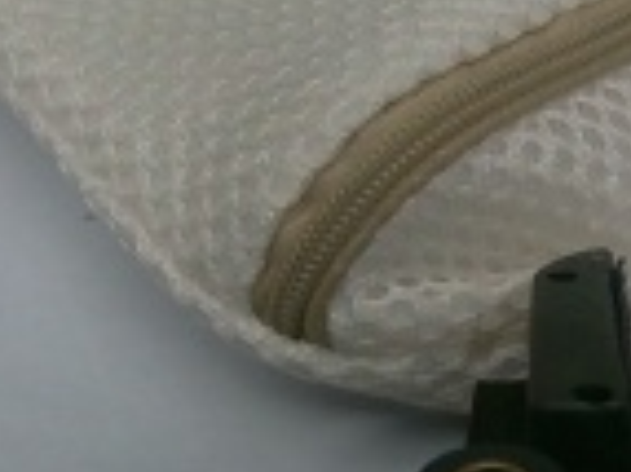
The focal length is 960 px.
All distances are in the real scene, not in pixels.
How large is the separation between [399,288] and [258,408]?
2.6cm

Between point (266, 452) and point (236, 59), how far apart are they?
0.06 m

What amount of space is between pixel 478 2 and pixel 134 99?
54mm

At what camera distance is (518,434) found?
84 millimetres

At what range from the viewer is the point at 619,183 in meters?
0.13

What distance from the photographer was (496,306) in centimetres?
11.8

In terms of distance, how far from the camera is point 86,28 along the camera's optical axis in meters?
0.17

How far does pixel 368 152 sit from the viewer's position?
0.12 meters

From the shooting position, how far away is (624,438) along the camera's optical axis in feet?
0.24

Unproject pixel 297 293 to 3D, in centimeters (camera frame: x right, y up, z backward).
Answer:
(-0.2, -0.7, -12.1)

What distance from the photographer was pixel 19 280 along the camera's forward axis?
16.3 centimetres

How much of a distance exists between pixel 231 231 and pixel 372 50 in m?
0.04

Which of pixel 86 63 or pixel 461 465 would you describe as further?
pixel 86 63

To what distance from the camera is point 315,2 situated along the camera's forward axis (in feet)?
0.53

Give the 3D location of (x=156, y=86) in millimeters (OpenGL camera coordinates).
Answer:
(-22, 22, -153)

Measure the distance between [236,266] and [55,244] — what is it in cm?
4.6

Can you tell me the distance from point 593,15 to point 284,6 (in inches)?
1.99

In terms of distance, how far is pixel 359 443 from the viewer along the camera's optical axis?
12.8cm

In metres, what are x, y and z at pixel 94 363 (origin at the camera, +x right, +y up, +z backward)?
(-0.032, -0.019, -0.154)
